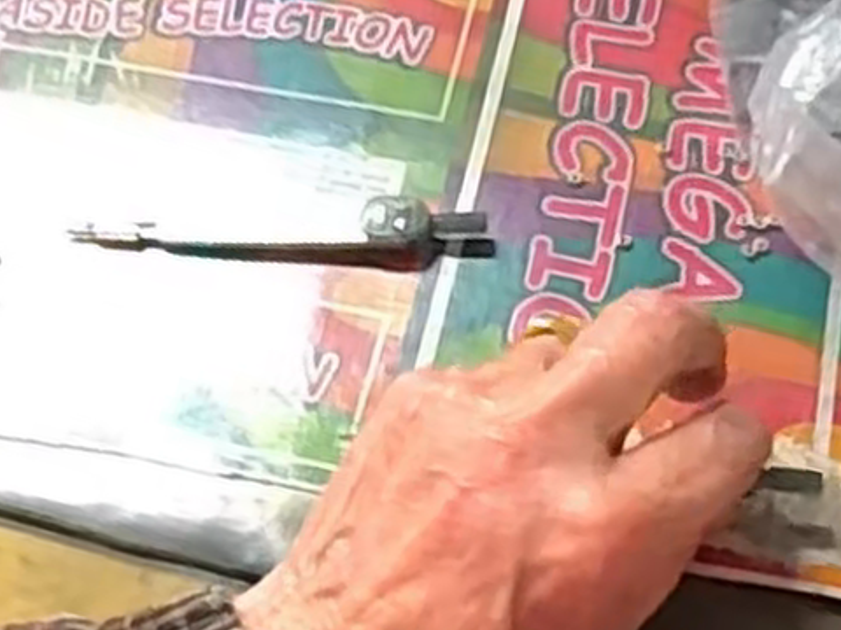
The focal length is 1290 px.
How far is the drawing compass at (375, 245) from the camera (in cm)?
34.9
